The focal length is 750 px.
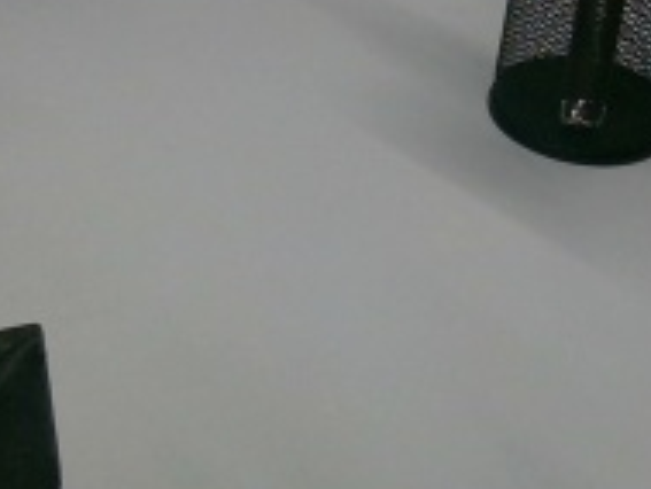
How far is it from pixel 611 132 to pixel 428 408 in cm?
14.9

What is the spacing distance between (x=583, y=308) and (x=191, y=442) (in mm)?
136

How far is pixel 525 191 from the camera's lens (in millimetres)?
297

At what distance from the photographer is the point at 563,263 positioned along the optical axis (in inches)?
10.45

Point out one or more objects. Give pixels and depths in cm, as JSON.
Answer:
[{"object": "cup", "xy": [614, 25], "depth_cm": 27.3}]

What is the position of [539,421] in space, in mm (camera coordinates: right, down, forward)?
(63, 52, 215)

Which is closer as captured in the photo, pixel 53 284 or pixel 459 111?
pixel 53 284

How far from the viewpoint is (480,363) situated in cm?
23.2

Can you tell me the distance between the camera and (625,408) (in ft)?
0.716

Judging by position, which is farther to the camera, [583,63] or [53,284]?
[583,63]

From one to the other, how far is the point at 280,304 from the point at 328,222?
46 mm

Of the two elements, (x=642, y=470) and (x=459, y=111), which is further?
(x=459, y=111)

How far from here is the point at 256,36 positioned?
39.3 cm

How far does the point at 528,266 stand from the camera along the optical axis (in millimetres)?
265

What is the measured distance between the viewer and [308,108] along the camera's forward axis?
34.4cm

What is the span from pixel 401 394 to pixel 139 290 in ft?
0.319

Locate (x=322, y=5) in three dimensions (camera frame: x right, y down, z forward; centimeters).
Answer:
(-0.1, -13.0, 42.0)

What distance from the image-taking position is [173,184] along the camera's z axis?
11.90 inches
